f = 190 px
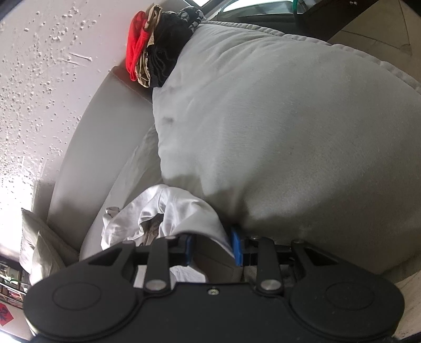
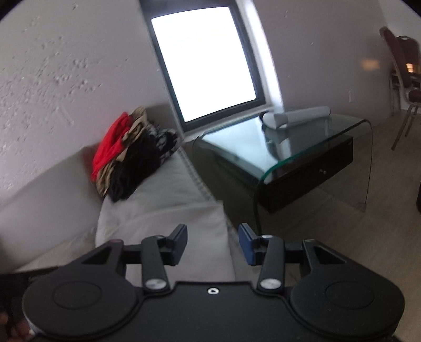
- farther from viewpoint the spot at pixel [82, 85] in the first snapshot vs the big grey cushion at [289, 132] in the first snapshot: the spot at pixel [82, 85] in the first snapshot
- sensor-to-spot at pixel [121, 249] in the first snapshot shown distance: 8.0 cm
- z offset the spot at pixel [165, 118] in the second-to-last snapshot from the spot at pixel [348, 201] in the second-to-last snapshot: 28.9 cm
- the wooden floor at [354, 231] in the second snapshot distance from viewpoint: 64.6 cm
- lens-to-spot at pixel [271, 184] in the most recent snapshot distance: 44.4 cm
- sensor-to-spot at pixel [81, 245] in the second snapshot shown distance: 47.9 cm
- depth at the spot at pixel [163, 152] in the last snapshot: 48.0 cm
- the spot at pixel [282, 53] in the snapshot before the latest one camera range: 14.2 cm
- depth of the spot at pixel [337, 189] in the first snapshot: 8.8 cm
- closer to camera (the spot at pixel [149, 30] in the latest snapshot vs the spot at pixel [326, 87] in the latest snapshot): the spot at pixel [149, 30] in the latest snapshot
